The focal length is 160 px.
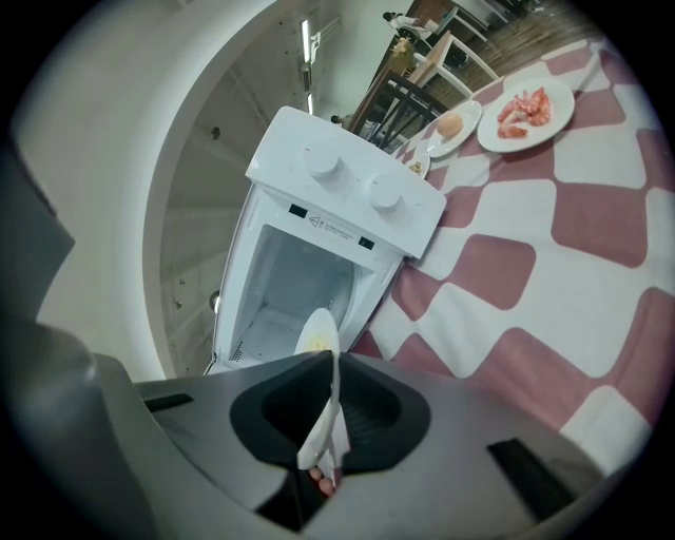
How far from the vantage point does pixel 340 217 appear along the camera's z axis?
17.7cm

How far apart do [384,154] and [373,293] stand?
0.638 ft

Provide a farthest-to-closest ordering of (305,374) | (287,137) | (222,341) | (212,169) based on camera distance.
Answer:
(212,169)
(222,341)
(287,137)
(305,374)

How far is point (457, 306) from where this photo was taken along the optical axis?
14.1 cm

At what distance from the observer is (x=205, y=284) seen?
333.9 cm

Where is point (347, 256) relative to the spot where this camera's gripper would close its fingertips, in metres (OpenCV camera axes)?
(0.024, -0.073, 0.117)

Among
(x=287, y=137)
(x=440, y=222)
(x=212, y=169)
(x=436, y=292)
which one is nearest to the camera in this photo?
(x=287, y=137)

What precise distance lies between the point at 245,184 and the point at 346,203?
4649 mm

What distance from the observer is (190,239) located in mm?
2513

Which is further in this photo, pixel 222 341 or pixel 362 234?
pixel 222 341

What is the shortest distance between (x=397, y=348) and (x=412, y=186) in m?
0.212

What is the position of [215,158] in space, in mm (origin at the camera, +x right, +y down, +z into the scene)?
(-2296, -2142, 2221)

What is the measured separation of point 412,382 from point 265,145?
0.757 feet

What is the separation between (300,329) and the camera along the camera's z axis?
0.477m

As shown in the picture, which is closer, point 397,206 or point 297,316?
point 397,206

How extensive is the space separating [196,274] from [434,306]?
4.341 m

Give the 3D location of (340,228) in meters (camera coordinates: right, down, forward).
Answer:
(0.006, -0.057, 0.209)

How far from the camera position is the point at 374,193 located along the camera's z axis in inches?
6.05

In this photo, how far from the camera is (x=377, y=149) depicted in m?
0.151

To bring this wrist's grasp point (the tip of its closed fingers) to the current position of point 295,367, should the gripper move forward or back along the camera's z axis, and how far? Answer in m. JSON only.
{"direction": "back", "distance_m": 0.031}

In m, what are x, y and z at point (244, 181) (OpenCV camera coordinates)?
(-2.359, -2.288, 3.445)

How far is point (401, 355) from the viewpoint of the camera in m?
0.183

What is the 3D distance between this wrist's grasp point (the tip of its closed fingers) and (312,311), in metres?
0.432

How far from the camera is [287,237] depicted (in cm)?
44.0

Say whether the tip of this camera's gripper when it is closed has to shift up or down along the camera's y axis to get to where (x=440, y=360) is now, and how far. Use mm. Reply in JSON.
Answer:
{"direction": "down", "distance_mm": 39}

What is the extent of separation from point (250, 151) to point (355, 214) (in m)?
4.538

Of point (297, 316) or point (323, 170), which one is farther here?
point (297, 316)
